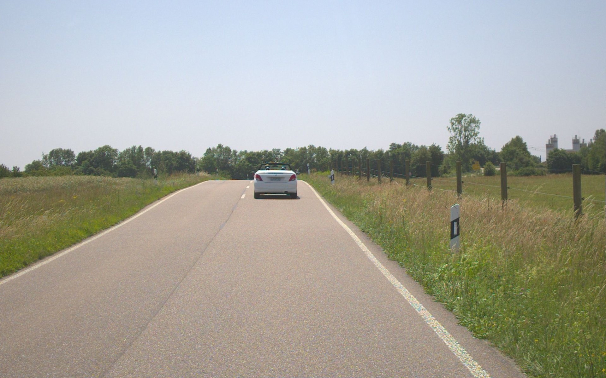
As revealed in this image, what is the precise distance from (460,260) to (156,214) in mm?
18897

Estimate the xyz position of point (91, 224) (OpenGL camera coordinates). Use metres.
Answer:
(-4.79, -0.90, -24.75)

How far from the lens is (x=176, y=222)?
28080 millimetres

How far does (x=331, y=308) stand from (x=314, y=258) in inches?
236

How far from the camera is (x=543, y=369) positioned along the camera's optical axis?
298 inches

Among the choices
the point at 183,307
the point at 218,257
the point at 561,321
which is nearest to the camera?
the point at 561,321

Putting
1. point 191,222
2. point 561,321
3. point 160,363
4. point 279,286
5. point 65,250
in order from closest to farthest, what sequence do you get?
point 160,363 → point 561,321 → point 279,286 → point 65,250 → point 191,222

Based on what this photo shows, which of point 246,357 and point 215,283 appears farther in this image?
point 215,283

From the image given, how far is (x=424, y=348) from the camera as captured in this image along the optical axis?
9004 millimetres

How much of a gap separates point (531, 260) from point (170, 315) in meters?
5.04

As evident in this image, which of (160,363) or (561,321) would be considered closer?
(160,363)

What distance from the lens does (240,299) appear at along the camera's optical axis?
40.0ft

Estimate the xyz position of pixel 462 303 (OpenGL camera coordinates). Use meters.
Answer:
(1.69, -1.23, -11.31)

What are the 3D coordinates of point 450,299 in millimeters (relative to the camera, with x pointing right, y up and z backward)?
(1636, -1238, -11822)

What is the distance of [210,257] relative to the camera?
17.5m

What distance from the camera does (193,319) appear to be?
34.9ft

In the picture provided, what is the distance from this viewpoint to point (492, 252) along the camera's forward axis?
43.0 ft

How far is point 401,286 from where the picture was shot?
13.5 meters

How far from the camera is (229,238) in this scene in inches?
841

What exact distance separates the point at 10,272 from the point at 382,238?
761 centimetres

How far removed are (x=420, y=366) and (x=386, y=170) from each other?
126 ft

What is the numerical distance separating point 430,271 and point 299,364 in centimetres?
628

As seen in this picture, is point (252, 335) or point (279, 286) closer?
point (252, 335)
